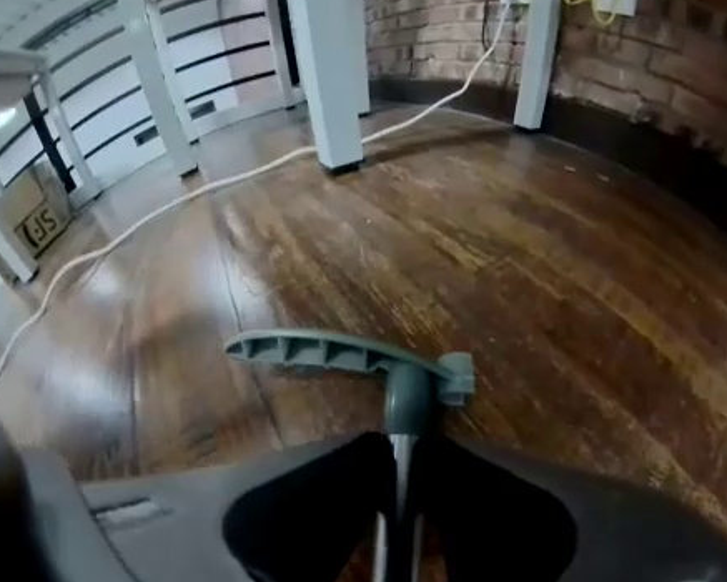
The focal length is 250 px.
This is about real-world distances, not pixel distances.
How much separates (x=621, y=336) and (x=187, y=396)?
30.3 cm

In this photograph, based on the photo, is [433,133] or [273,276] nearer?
[273,276]

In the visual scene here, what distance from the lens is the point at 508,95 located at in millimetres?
509

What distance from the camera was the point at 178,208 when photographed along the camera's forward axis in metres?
0.395

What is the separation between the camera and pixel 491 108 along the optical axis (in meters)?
0.572

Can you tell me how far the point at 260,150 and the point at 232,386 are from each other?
58.1 cm

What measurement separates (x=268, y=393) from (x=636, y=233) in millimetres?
398

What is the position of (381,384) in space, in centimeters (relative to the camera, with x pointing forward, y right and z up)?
(13.5, 0.9, -5.3)

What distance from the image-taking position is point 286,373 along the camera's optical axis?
15.0cm

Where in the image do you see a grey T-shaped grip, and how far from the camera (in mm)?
(343, 355), 122 mm

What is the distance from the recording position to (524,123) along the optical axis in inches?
18.49

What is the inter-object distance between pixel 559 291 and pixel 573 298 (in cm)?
1.1

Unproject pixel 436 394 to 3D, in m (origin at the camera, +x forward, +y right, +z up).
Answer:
(0.114, 0.035, -0.051)

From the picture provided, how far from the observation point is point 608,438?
0.083 m

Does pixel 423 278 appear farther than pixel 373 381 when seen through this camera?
Yes

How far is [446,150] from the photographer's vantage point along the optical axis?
386 millimetres

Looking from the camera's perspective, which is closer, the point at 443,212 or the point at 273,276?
the point at 273,276

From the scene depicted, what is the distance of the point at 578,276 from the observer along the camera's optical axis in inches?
6.41
